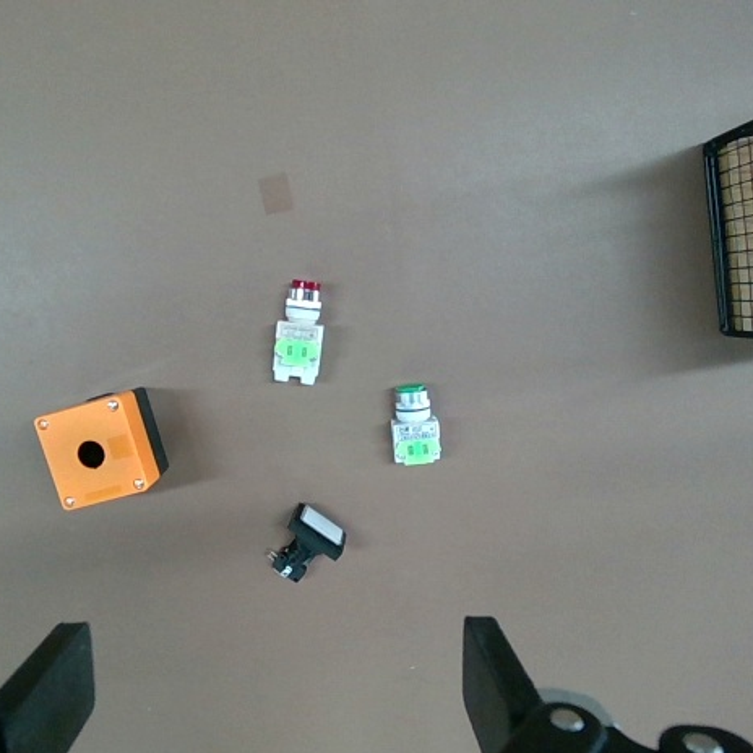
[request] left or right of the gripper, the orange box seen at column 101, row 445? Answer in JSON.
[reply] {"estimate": "left"}
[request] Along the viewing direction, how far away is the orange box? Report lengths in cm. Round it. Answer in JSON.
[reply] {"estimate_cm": 48}
